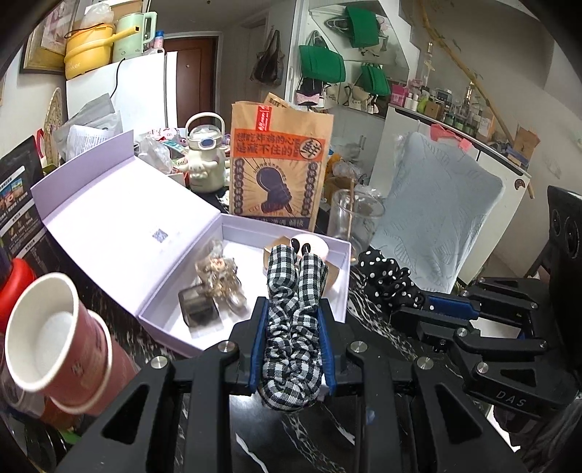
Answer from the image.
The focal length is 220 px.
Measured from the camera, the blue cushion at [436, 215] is 28 inches away.
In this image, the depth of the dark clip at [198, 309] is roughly 10 inches.
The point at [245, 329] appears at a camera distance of 4 inches.
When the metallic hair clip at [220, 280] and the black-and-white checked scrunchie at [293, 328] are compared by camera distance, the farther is the metallic hair clip.
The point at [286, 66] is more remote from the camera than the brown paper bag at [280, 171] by 45 inches.
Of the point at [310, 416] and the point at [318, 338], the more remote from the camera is the point at [310, 416].
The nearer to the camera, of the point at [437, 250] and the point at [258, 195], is the point at [258, 195].
